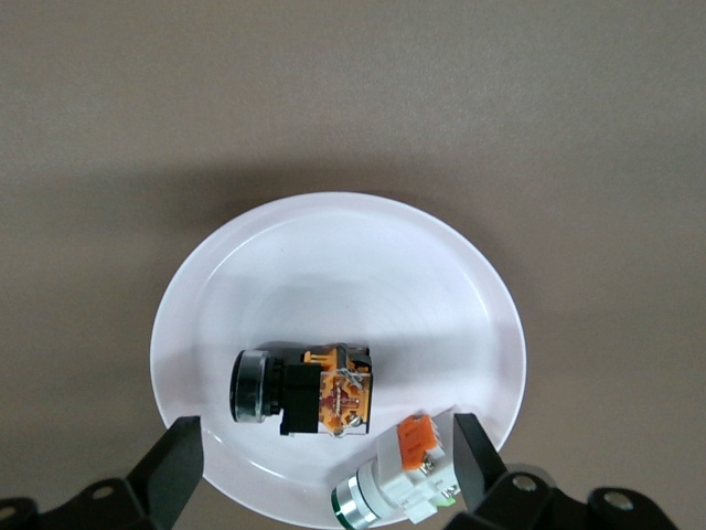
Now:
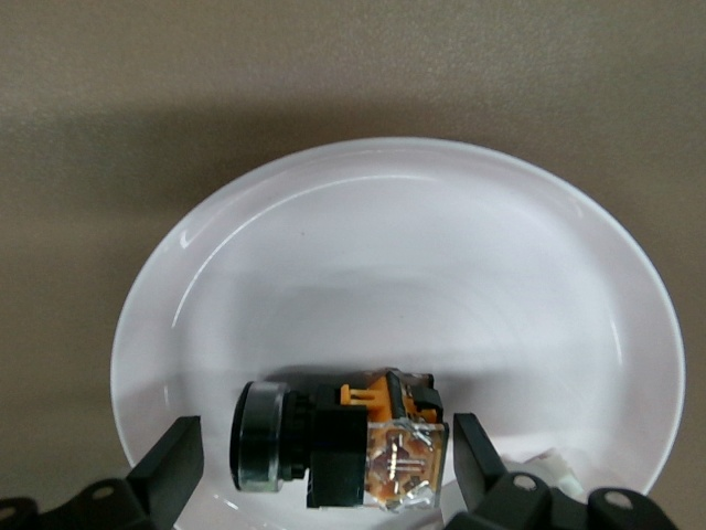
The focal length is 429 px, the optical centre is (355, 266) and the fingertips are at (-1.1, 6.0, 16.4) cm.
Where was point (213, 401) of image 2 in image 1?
[218, 364]
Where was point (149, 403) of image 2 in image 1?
[173, 368]
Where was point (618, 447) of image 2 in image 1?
[496, 400]
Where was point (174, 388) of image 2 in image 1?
[191, 356]
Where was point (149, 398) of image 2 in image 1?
[174, 363]
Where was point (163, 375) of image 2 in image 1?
[184, 347]
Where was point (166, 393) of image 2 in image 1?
[185, 360]
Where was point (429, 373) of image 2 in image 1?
[367, 347]
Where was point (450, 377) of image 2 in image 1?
[380, 348]
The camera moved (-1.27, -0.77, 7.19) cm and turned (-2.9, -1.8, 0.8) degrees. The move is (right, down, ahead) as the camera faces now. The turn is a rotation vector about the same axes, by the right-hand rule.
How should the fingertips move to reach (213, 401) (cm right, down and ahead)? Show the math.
Match in image 1: (218, 364)
Lens distortion: small
Corrected for the turn = (218, 364) rotated by (2.9, 1.8, -0.8) degrees = (235, 342)
Disparity in y = 342 − 401 = -59 px
Pixels from centre = 342 − 266 = 76 px
Depth = (focal length × move down − pixels from centre × move ahead) / disparity = (429 × (-0.77) − 76 × 7.19) / (-59) = (-330.33 − 546.44) / (-59) = -876.77 / (-59) = 14.9 cm
Right of the camera = (x − centre x) × depth / focal length = (213 − 355) × 14.9 / 429 = -4.9 cm
Down from the camera = (y − centre y) × depth / focal length = (401 − 266) × 14.9 / 429 = 4.7 cm
Offset = (right, down, depth) − fingertips = (-4.9, 4.7, 14.9) − (-1.1, 6.0, 16.4) = (-3.8, -1.3, -1.5) cm
Would closing now pinch that exact spot? maybe
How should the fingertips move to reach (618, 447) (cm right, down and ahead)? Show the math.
Match in image 1: (496, 400)
Lens distortion: small
Corrected for the turn = (496, 400) rotated by (2.9, 1.8, -0.8) degrees = (511, 376)
Disparity in x = 511 − 618 = -107 px
Pixels from centre = 511 − 355 = 156 px
Depth = (focal length × move right − pixels from centre × move ahead) / disparity = (429 × (-1.27) − 156 × 7.19) / (-107) = (-544.83 − 1121.64) / (-107) = -1666.47 / (-107) = 15.6 cm
Right of the camera = (x − centre x) × depth / focal length = (618 − 355) × 15.6 / 429 = 9.6 cm
Down from the camera = (y − centre y) × depth / focal length = (447 − 266) × 15.6 / 429 = 6.6 cm
Offset = (right, down, depth) − fingertips = (9.6, 6.6, 15.6) − (-1.1, 6.0, 16.4) = (10.7, 0.6, -0.8) cm
Would closing now pinch that exact spot? no
